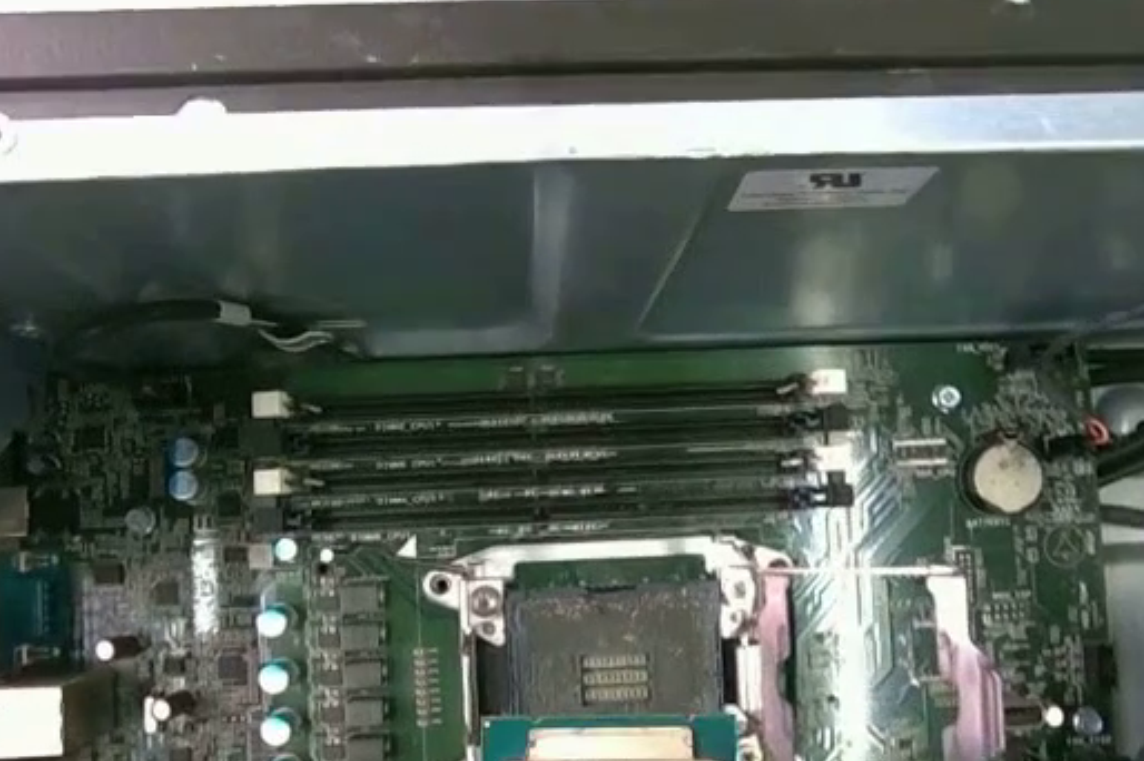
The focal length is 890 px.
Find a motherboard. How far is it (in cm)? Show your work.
Location: (330, 568)
Edges: (0, 677), (1106, 641)
Size in pixels = sqrt((1106 - 0)**2 + (677 - 641)**2) = 1107 px
Real size ~ 30.1 cm
Depth = focal length * real size / size in pixels = 890 * 30.1 / 1107 = 24.2 cm
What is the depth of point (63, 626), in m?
0.24
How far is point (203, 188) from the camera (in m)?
0.10
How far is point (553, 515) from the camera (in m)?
0.25
